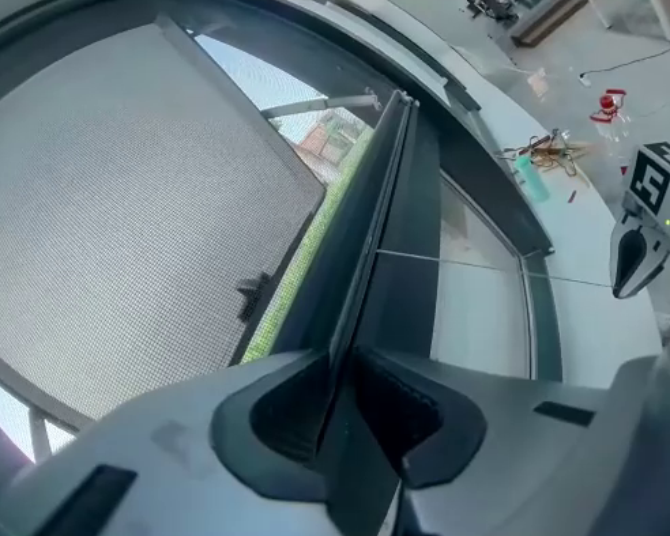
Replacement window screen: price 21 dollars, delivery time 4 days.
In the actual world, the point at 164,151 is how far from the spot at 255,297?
37.5 cm
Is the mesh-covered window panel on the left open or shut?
Open
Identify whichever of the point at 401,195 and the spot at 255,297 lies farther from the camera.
the spot at 255,297
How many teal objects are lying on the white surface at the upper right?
There is one teal object.
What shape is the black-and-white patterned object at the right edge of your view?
Cube
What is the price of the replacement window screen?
21 dollars
